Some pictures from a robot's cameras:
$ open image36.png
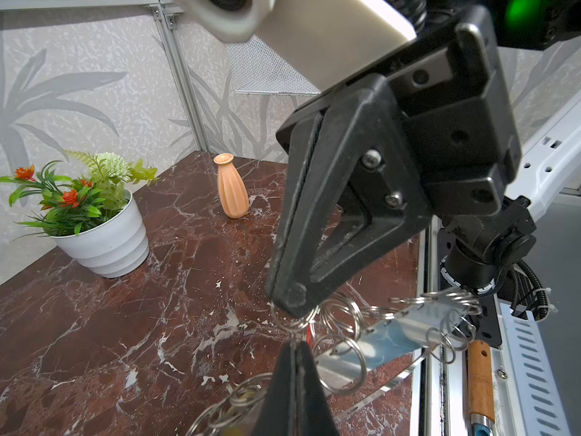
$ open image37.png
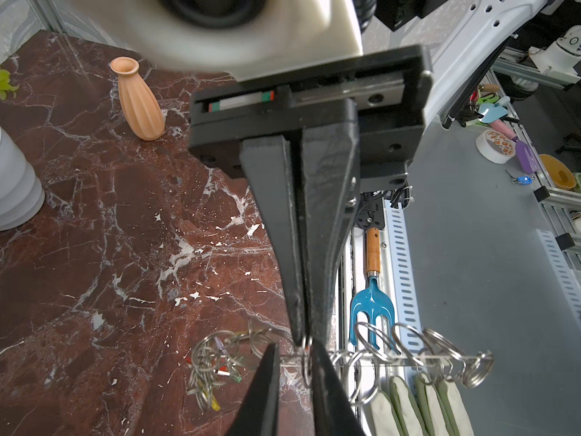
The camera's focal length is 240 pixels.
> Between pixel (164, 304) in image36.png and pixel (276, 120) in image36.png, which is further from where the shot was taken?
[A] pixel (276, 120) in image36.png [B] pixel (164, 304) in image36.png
A
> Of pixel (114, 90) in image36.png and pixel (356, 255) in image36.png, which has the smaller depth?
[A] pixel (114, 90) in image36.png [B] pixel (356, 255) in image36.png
B
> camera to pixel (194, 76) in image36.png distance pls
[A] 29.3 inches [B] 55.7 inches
A
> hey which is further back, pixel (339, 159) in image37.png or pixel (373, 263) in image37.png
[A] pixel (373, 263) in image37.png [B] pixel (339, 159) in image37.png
A
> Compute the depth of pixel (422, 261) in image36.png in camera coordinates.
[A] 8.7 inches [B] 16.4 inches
B
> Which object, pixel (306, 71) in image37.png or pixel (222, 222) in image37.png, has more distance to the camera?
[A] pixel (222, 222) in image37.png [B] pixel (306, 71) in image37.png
A
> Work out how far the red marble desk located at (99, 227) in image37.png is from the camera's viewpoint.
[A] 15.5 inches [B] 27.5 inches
A
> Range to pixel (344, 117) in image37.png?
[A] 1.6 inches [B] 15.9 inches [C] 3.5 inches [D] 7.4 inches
C
